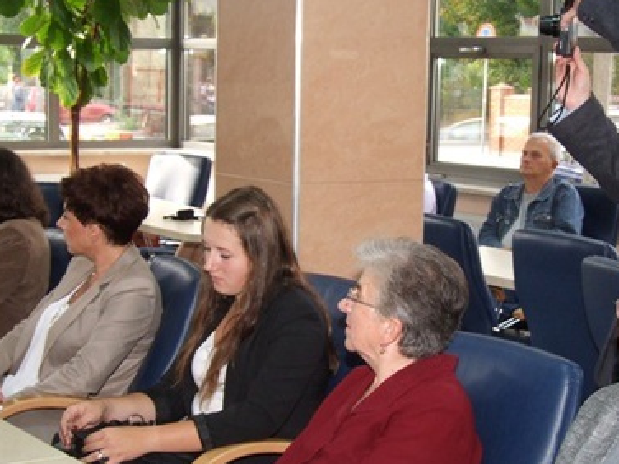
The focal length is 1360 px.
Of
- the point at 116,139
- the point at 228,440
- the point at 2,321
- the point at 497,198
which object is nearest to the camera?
the point at 228,440

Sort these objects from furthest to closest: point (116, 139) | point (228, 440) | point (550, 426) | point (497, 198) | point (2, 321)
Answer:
point (116, 139), point (497, 198), point (2, 321), point (228, 440), point (550, 426)

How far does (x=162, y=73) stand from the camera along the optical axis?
40.4 ft

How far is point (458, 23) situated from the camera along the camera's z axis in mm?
9205

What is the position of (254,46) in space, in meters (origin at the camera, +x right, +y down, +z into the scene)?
(-0.19, -0.63, 4.65)

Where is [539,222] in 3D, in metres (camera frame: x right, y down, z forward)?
(1.09, -0.04, 6.46)

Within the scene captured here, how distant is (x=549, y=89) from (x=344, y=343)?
5688mm

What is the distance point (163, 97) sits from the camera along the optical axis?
12.3 m

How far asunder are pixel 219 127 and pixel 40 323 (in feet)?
3.67

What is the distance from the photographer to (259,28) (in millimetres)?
4621

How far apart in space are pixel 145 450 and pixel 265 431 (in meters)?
0.29

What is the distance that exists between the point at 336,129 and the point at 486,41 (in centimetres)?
462

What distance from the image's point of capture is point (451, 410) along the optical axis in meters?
2.54

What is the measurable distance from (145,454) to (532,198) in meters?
3.77

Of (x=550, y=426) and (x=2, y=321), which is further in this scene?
(x=2, y=321)

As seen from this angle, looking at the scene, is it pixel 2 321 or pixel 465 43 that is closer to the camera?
pixel 2 321

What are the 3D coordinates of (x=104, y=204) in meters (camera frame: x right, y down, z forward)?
(-0.58, -0.08, 3.83)

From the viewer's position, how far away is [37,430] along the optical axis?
374 centimetres

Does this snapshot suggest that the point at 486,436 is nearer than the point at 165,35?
Yes

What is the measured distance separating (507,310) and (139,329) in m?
2.76

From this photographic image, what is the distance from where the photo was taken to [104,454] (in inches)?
127

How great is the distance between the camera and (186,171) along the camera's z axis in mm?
7996

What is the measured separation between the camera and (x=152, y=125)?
40.3 feet
